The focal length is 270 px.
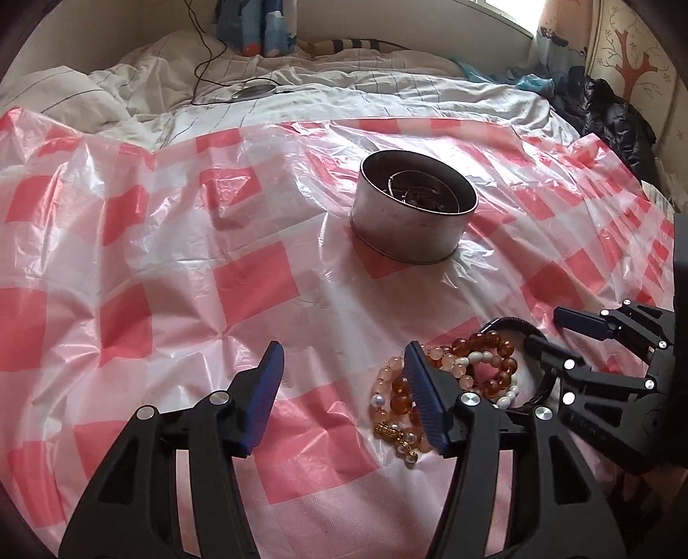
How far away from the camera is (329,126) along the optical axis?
322mm

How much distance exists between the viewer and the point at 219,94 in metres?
0.459

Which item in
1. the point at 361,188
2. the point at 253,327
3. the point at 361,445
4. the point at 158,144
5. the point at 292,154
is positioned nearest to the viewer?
the point at 361,445

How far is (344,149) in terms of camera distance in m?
0.287

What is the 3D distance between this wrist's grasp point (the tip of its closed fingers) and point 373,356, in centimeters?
2.7

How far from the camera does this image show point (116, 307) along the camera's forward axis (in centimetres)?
14.4

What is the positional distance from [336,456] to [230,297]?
0.121 m

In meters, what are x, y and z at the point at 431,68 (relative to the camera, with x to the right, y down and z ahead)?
(0.323, -0.766, 0.689)

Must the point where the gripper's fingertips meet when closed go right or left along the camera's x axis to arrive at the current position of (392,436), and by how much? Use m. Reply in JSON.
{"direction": "right", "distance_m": 0.026}

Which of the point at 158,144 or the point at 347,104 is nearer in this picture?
the point at 158,144

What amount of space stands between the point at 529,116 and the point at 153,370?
1.042 m

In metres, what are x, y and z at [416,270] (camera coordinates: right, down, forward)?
(0.055, -0.007, 0.191)

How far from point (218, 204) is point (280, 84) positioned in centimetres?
51.5

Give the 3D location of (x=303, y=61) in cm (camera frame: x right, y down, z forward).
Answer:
(-11.8, -67.9, 60.9)

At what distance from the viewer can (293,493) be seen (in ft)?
0.287

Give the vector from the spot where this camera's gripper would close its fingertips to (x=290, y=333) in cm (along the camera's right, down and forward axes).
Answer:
(-3.0, -0.3, 2.1)

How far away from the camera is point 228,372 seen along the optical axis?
0.445ft

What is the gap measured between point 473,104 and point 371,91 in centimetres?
27.3

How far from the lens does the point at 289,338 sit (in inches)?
5.93

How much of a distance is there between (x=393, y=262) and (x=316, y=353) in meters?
0.091

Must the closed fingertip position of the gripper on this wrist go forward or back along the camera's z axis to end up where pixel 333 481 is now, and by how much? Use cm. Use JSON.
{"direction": "back", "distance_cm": 3.7}

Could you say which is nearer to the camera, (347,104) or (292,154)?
(292,154)

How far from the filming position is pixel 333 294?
0.551 ft

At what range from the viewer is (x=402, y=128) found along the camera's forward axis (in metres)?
0.340

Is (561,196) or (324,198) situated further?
(561,196)

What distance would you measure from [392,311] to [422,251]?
0.170ft

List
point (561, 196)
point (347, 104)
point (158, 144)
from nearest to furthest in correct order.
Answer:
point (561, 196)
point (158, 144)
point (347, 104)
